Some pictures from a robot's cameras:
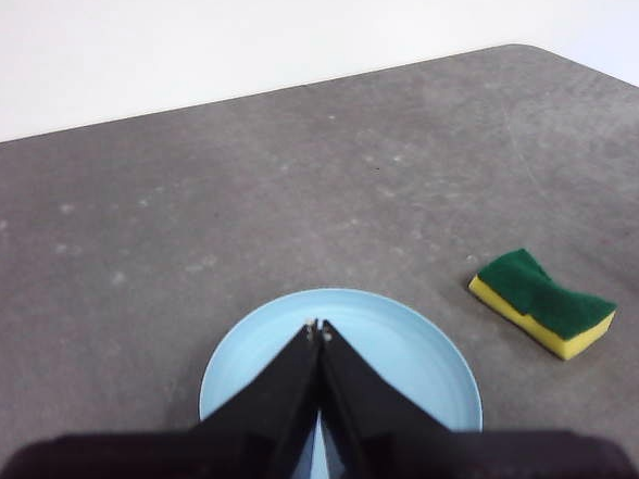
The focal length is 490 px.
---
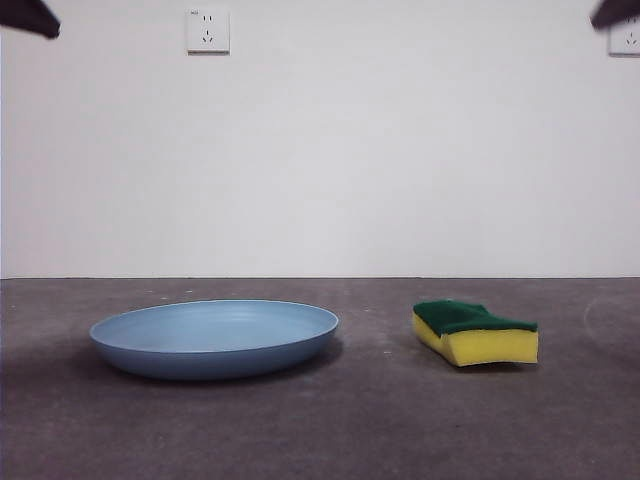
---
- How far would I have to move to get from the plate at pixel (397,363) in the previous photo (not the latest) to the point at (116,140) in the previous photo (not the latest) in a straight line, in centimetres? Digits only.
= 51.1
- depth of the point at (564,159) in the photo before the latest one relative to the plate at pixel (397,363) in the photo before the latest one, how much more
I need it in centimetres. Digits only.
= 29.7
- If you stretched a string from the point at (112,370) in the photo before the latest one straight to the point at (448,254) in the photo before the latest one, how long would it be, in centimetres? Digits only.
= 34.4
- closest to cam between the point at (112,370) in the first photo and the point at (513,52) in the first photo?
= point at (112,370) in the first photo
